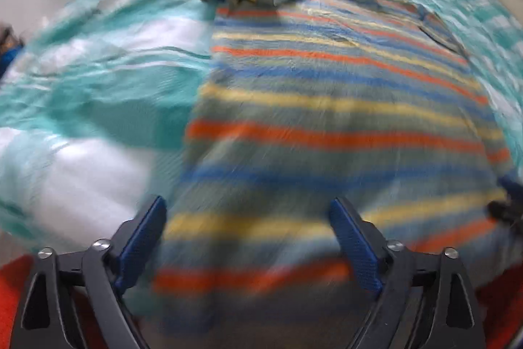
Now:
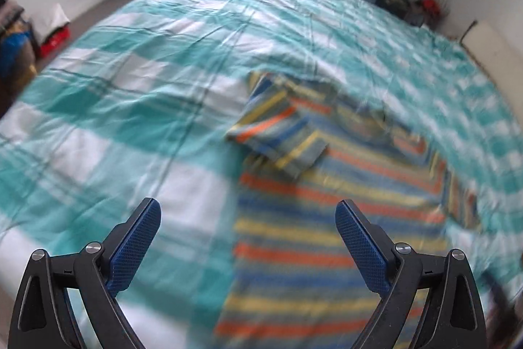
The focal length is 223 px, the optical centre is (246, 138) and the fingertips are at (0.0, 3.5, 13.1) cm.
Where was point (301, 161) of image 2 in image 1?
out of view
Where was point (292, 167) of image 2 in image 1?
out of view
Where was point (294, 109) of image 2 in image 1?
out of view
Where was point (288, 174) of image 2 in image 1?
[265, 1]
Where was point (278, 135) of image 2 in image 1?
out of view
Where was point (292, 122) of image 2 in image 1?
out of view
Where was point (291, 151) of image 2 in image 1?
out of view
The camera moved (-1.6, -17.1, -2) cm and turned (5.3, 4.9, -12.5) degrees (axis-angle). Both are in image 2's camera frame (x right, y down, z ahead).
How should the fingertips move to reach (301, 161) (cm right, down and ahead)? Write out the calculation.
In image 1: out of view, so can't triangulate
Depth by eye ≈ 27.3 cm
Right of the camera ≈ 6.9 cm
Down from the camera ≈ 2.9 cm
Offset = (right, down, depth) − fingertips = (6.9, 2.9, 27.3) − (0.0, 3.5, 13.1) = (6.9, -0.6, 14.2) cm
Between the fingers? no
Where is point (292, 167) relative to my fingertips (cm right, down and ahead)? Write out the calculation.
In image 1: out of view, so can't triangulate
Depth by eye ≈ 26.6 cm
Right of the camera = (x − centre x) × depth ÷ focal length = (292 − 246) × 26.6 ÷ 223 = 5.5 cm
Down from the camera = (y − centre y) × depth ÷ focal length = (167 − 138) × 26.6 ÷ 223 = 3.5 cm
Offset = (right, down, depth) − fingertips = (5.5, 3.5, 26.6) − (0.0, 3.5, 13.1) = (5.5, 0.0, 13.5) cm
Between the fingers? no
